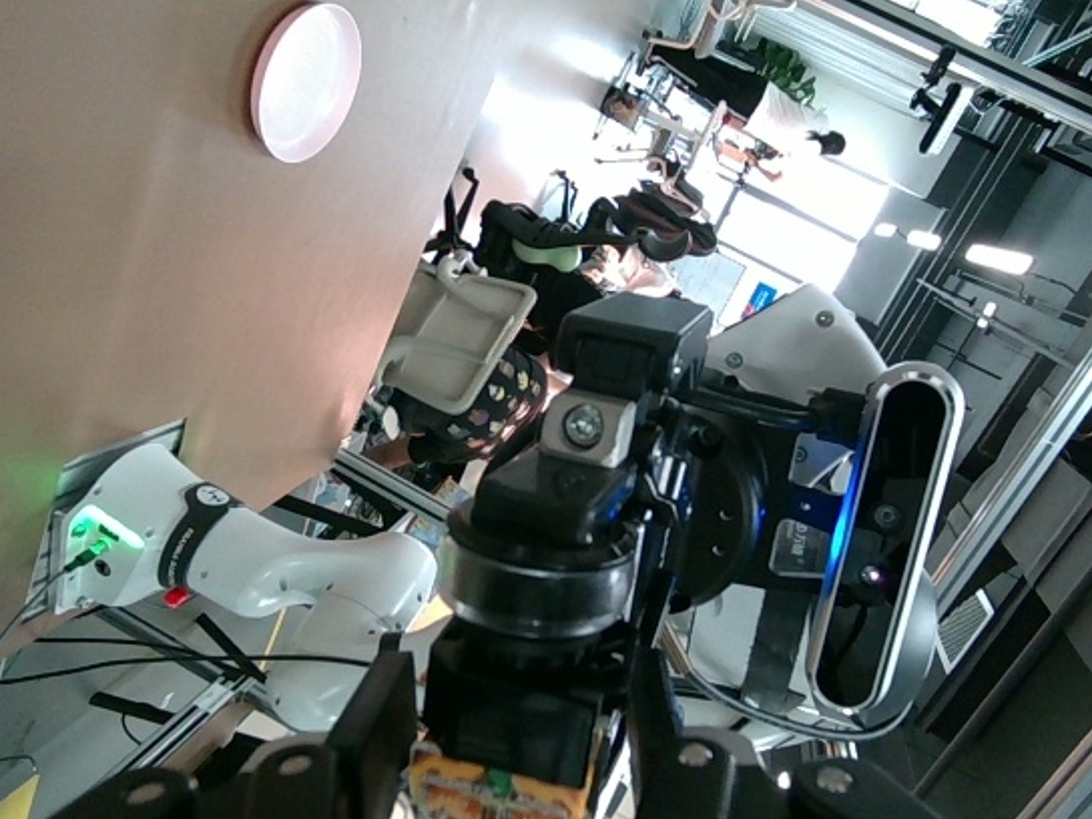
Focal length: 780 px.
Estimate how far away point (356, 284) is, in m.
1.314
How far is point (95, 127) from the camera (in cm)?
66.1
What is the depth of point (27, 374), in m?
0.724
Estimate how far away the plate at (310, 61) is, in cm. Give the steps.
Real size ≈ 17.9 cm
Edges: (283, 159), (327, 4)
Size in the image = √((327 - 283)² + (159 - 4)²) = 161 px
Distance from the camera = focal length × real size / size in the image = 780 × 17.9 / 161 = 86.7 cm
